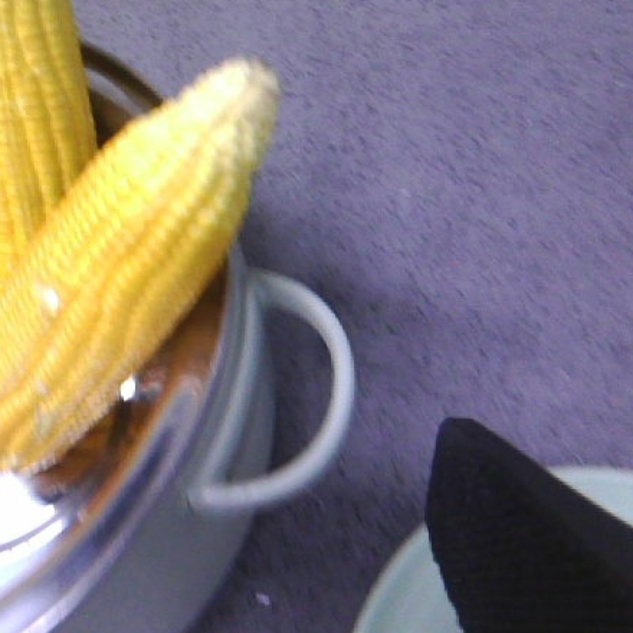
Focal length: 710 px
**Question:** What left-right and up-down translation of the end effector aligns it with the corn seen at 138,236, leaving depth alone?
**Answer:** left by 0.019 meters, up by 0.018 meters

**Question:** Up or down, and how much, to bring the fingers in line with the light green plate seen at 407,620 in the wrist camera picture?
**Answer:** down by 0.142 meters

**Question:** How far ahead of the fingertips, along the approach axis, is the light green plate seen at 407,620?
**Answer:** 0.107 meters

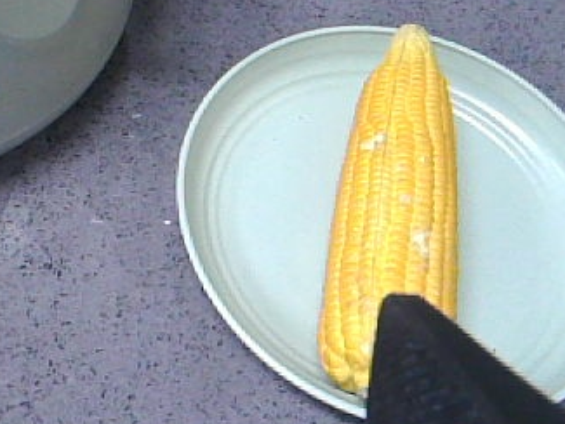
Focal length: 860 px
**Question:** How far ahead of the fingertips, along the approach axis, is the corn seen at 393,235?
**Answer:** 0.204 meters

